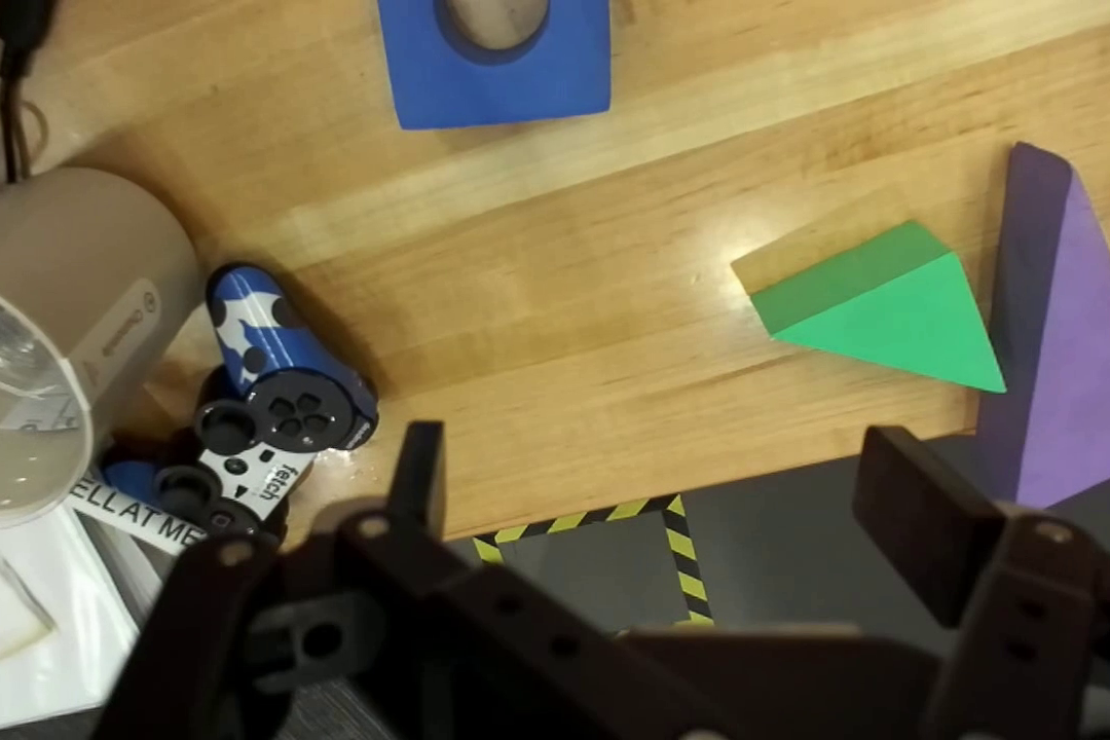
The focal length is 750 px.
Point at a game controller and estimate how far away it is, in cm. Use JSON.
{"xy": [288, 400], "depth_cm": 31.9}
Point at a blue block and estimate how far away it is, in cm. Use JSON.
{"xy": [504, 87], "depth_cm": 26.1}
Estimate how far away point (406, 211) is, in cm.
32.0
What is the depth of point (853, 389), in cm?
35.5
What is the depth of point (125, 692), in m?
0.082
